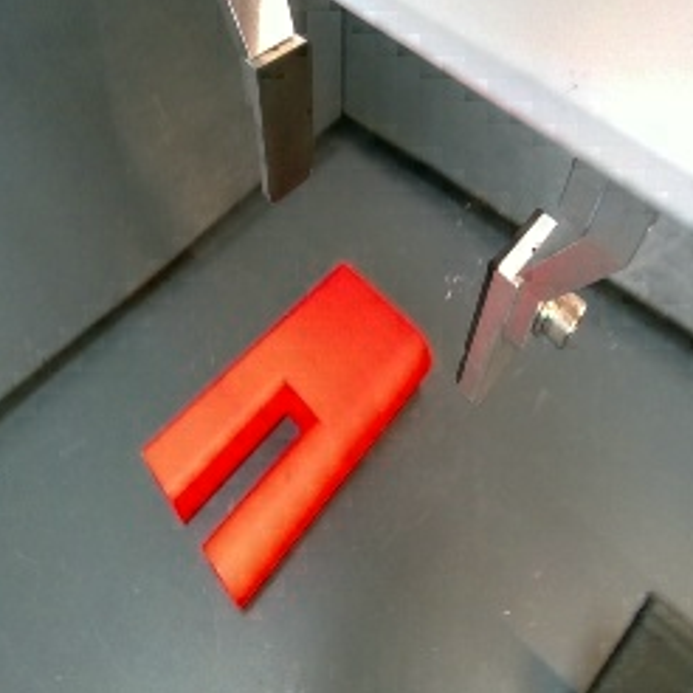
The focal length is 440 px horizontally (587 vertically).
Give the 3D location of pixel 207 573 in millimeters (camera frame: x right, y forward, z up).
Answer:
(-48, 150, -58)

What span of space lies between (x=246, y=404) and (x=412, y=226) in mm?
125

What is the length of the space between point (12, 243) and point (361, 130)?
192mm

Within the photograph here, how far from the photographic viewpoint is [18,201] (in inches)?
6.74

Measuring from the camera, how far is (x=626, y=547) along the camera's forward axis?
0.530ft

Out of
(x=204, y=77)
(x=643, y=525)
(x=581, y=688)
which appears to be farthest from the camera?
(x=204, y=77)

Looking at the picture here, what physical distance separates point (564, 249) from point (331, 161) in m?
0.186

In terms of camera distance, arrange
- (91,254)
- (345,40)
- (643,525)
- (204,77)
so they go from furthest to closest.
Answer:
1. (345,40)
2. (204,77)
3. (91,254)
4. (643,525)

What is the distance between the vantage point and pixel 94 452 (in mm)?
169

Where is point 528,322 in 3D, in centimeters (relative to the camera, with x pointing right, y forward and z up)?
(4.7, 11.5, 0.5)

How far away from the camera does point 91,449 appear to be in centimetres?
16.9

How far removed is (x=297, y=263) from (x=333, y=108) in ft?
0.296

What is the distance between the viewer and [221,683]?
135 mm

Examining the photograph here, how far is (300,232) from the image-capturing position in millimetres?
233

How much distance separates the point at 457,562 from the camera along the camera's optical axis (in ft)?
0.512

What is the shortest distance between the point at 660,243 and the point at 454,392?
0.368 ft

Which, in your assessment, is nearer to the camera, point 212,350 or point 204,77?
point 212,350

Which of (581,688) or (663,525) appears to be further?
(663,525)

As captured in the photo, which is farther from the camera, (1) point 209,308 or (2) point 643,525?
(1) point 209,308

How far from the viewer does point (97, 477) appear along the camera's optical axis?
16.4 centimetres

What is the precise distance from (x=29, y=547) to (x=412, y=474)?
0.454ft

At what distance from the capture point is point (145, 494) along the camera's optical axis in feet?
0.532

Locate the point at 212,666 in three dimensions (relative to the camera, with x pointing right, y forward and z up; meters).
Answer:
(-0.042, 0.137, -0.076)
